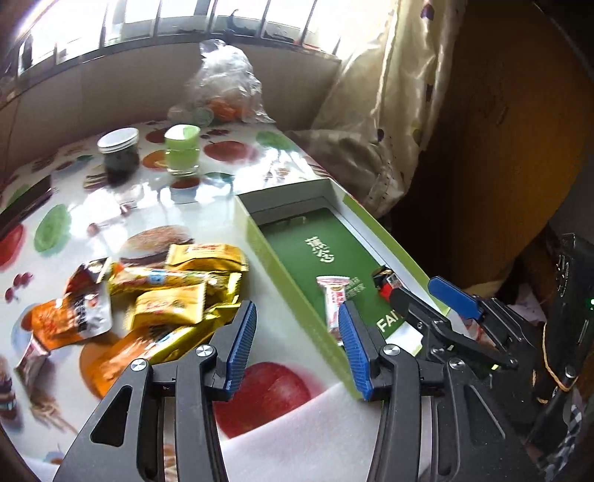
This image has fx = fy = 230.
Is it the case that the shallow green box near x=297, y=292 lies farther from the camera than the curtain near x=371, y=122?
no
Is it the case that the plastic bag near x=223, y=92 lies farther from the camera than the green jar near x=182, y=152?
yes
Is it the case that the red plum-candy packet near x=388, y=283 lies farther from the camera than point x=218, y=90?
no
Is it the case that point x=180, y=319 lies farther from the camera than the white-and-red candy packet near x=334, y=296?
no
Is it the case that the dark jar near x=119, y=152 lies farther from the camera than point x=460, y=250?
no
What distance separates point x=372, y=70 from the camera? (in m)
0.538
